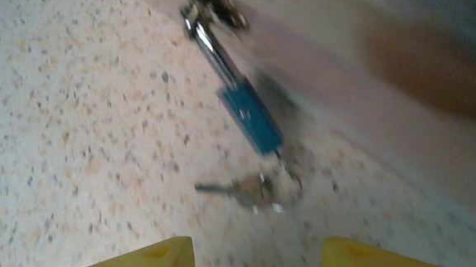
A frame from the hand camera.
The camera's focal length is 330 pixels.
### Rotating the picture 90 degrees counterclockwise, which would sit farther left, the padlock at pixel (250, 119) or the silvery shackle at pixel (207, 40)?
The silvery shackle.

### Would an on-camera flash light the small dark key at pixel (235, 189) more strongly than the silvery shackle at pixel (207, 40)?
No.

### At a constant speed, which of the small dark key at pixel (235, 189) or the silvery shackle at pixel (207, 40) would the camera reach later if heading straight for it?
The small dark key.

